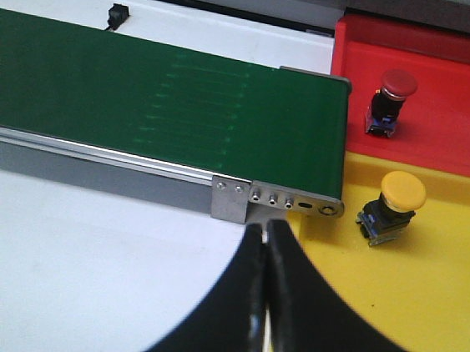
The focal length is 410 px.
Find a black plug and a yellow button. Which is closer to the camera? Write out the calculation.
Black plug: at (118, 13), depth ~ 55.8 cm
Yellow button: at (403, 189), depth ~ 34.5 cm
Compare the depths: 34.5 < 55.8
Closer: yellow button
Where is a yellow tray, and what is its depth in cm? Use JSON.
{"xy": [446, 287], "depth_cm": 37.4}
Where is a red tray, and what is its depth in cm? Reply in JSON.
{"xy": [466, 124], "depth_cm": 51.1}
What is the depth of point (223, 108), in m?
0.390
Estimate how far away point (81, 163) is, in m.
0.416
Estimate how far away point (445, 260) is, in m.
0.391
